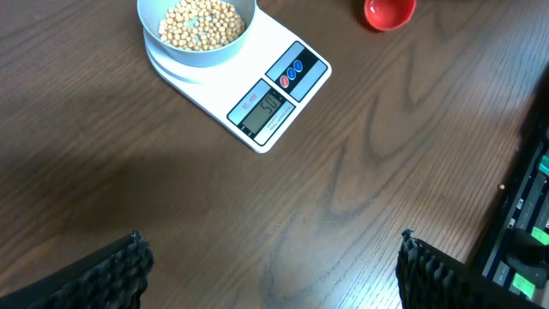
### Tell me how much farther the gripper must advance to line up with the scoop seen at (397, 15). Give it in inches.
14.3

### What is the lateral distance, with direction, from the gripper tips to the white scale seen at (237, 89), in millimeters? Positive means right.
-46

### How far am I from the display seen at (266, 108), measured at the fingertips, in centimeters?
25.5

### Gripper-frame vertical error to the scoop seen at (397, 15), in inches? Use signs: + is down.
-3.0

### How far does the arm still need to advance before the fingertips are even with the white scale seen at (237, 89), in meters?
0.260

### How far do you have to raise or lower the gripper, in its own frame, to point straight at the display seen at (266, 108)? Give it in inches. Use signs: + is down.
+1.0

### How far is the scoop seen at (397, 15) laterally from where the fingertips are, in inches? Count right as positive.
+6.7

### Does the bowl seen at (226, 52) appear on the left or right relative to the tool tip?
left

